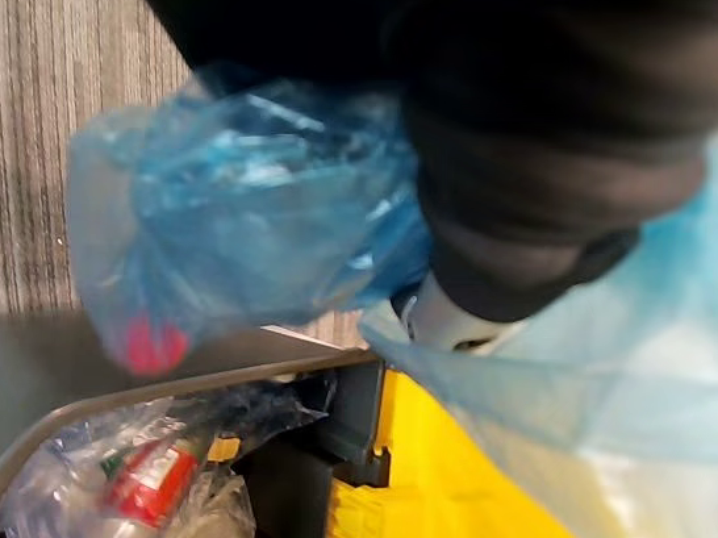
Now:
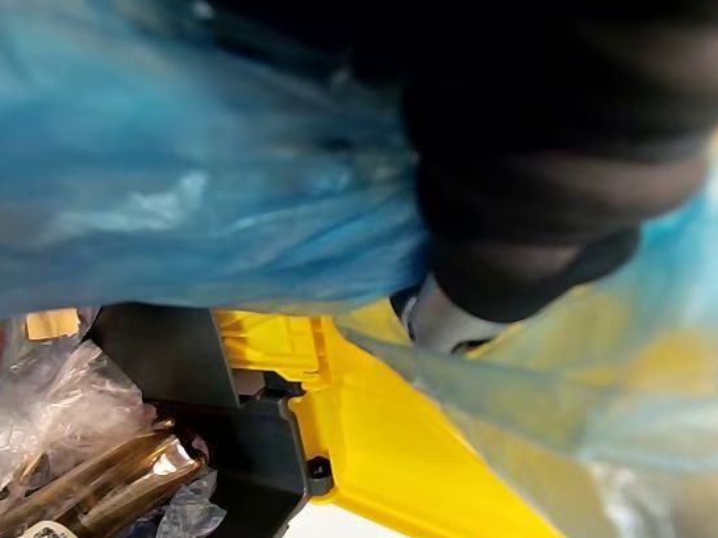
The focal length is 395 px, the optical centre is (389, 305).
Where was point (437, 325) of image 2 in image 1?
on the gripper
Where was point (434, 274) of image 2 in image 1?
on the gripper
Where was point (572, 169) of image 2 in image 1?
on the gripper
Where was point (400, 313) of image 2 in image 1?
on the gripper
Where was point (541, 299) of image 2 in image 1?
on the gripper
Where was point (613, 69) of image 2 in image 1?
on the gripper
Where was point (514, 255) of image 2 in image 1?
on the gripper
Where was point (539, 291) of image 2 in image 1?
on the gripper
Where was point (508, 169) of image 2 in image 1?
on the gripper
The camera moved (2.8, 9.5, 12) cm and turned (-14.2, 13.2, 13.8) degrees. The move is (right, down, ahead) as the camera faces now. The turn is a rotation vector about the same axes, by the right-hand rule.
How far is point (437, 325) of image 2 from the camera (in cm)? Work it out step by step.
Same point in image 1: it moves with the camera, so can't triangulate
Depth ~ 10.5 cm
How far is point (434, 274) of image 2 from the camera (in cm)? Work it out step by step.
Same point in image 1: it moves with the camera, so can't triangulate
Depth ~ 9.0 cm
